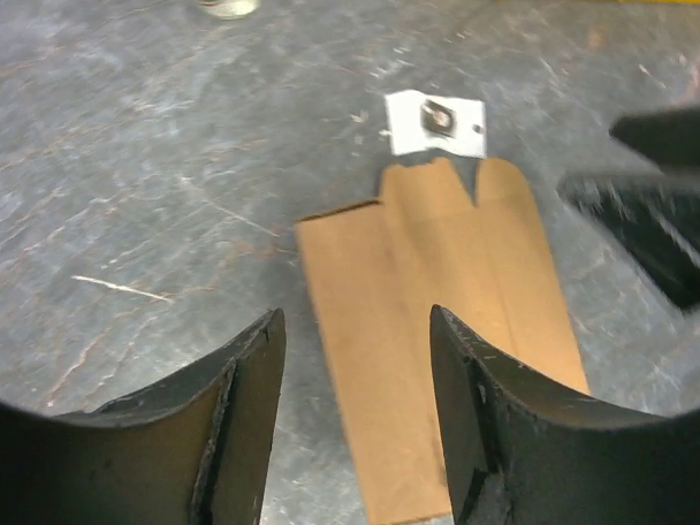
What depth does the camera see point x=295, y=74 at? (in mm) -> 363
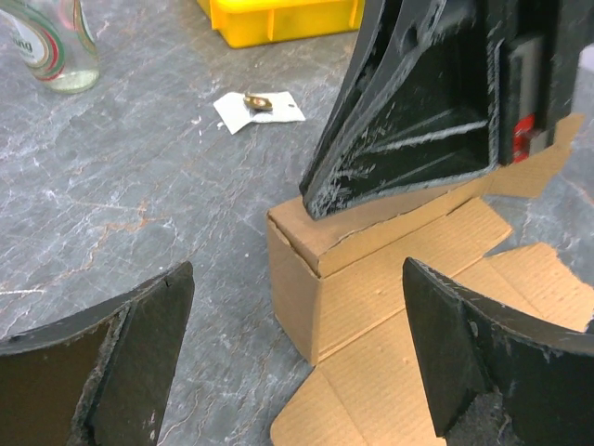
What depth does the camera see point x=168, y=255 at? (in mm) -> 271
